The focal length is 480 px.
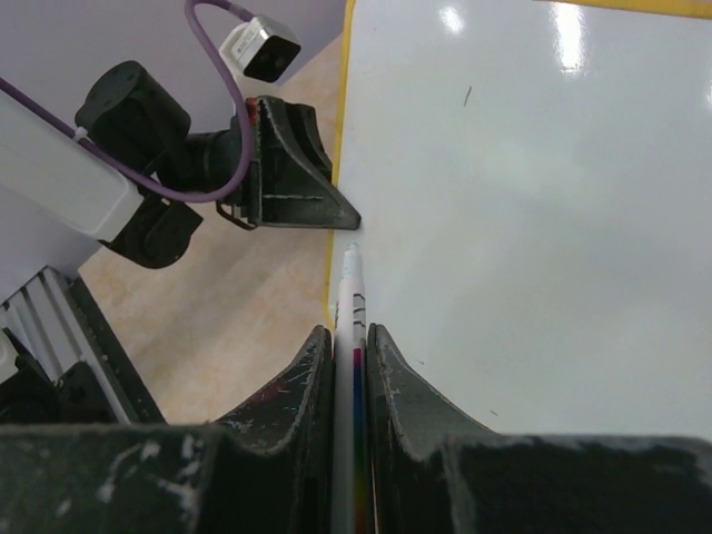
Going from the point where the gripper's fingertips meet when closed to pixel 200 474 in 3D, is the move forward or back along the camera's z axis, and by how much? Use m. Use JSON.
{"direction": "back", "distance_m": 0.117}

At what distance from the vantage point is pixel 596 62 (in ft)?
0.737

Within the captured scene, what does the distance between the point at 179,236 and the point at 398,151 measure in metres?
0.220

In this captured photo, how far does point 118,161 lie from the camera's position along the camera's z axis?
14.83 inches

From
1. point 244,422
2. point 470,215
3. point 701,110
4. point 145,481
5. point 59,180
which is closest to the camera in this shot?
point 145,481

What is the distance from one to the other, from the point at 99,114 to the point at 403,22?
23.5 cm

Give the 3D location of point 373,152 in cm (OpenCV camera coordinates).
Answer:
(1.2, -8.0, 33.7)

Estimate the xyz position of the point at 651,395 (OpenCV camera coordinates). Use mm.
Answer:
(171, 74, 272)

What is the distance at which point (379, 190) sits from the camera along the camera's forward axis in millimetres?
346

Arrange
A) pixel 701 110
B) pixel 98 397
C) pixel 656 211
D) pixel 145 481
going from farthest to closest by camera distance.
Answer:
1. pixel 98 397
2. pixel 656 211
3. pixel 701 110
4. pixel 145 481

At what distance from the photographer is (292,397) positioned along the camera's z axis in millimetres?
87

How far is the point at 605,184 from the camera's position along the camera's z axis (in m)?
0.244

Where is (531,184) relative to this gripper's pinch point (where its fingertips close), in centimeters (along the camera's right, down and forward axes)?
(10.0, -6.9, 12.2)

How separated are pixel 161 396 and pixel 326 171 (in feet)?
0.970

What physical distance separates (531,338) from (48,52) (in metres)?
0.618

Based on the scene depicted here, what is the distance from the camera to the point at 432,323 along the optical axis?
362 millimetres

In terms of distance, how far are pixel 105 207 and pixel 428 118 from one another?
0.853ft

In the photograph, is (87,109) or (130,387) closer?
(87,109)

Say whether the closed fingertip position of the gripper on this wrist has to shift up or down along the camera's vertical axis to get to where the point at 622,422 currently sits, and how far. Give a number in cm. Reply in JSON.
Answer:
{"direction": "down", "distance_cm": 7.4}

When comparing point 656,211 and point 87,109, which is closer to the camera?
point 656,211

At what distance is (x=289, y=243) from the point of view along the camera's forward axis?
54.7 centimetres

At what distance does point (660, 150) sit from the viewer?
8.70 inches

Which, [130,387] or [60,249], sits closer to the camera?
[130,387]

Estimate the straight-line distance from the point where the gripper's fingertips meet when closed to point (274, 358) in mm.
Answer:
342

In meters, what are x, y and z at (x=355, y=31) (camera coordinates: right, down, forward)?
(0.000, -0.153, 0.312)

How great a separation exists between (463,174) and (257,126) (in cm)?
16.5

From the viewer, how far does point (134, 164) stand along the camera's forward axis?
1.269ft
